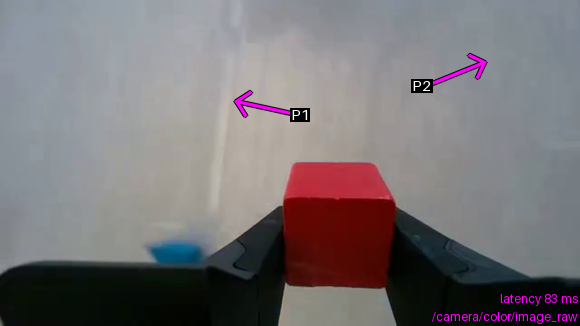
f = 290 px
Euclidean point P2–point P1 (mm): 196
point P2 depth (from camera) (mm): 226
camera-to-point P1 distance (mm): 232
